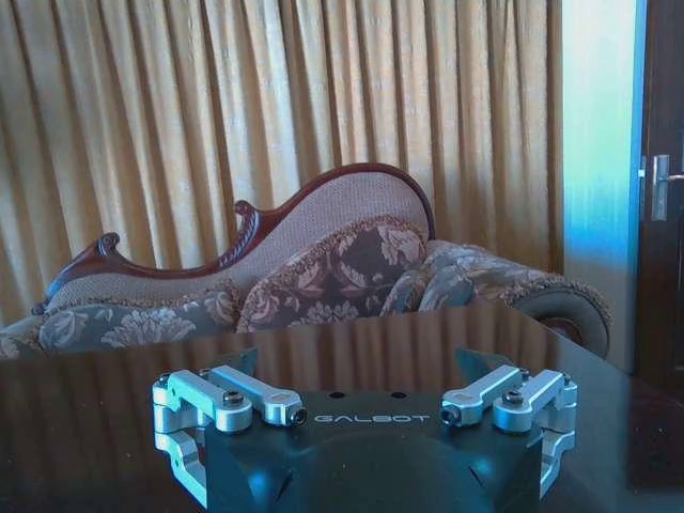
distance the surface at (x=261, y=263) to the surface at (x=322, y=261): 1 ft.
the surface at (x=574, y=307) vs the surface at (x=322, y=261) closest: The surface at (x=574, y=307).
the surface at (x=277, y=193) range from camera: 7 ft.
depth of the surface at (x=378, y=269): 5 ft.
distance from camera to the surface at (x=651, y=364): 5 ft.
